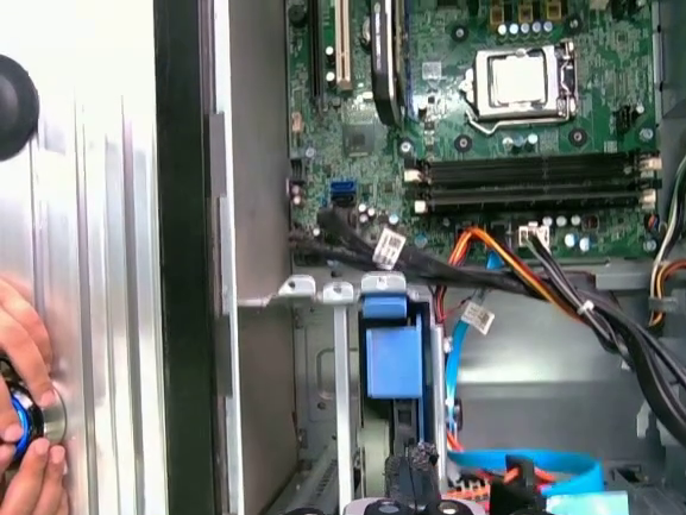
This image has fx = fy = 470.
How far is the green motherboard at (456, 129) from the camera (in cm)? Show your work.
Real size ≈ 24.3 cm
Edge pixels: (289, 129), (656, 129)
Apparent size = 656 - 289 = 367 px
Distance = focal length × real size / apparent size = 470 × 24.3 / 367 = 31.1 cm
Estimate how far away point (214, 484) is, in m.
0.173
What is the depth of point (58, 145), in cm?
36.5
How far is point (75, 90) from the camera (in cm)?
36.4
